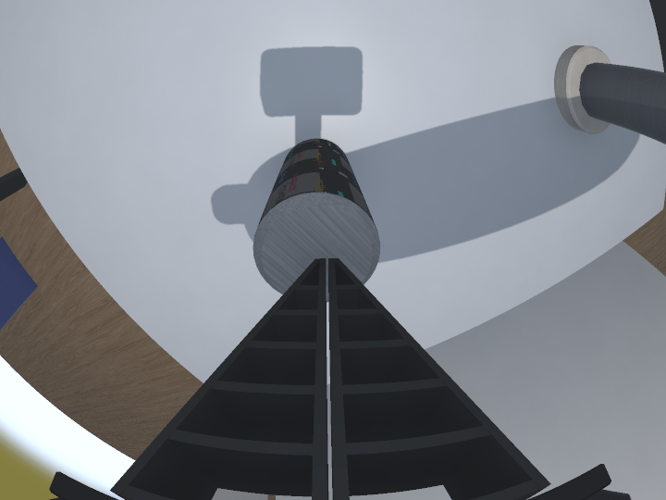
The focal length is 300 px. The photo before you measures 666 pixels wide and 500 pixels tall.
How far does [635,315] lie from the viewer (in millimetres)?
307

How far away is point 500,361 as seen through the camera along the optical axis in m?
0.409

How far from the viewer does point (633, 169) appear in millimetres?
236

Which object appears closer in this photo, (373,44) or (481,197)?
(373,44)

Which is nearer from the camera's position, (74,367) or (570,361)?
(570,361)

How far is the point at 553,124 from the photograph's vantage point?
215 mm

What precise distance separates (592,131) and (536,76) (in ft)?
0.267

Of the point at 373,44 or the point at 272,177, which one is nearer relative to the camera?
the point at 373,44

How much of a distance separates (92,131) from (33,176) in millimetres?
116

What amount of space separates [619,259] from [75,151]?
0.840 metres

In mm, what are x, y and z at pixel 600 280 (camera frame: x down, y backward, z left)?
(56, -396, -497)

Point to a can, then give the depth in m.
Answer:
(314, 218), 0.110 m

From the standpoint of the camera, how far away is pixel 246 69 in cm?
19.0

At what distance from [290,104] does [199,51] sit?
87mm

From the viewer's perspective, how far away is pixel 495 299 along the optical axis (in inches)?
12.63

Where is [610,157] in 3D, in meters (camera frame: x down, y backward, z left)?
(-0.107, -0.230, -0.322)

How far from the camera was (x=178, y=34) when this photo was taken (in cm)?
16.8

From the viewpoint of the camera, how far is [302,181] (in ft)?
0.403
